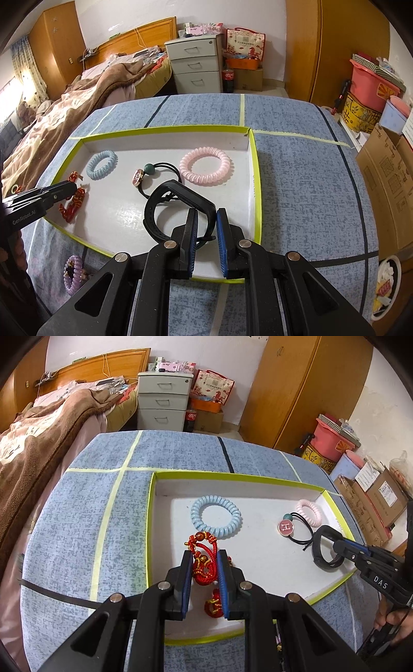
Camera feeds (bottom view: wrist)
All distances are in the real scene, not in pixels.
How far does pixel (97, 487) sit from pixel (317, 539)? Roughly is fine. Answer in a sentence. The distance of pixel (317, 539) from pixel (97, 487) is about 278 mm.
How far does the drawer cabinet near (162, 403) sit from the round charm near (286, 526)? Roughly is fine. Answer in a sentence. The distance of the round charm near (286, 526) from the drawer cabinet near (162, 403) is about 1203 mm.
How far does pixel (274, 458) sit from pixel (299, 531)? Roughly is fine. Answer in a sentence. The distance of pixel (299, 531) from pixel (274, 458) is about 176 mm.
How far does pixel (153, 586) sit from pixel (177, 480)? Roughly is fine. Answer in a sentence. The distance of pixel (177, 480) from pixel (153, 586) is about 117 mm.
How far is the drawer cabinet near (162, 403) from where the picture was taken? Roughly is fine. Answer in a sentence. The drawer cabinet near (162, 403) is at a depth of 942 mm.
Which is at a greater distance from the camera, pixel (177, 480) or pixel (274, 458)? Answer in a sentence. Of the two, pixel (177, 480) and pixel (274, 458), the farther is pixel (274, 458).
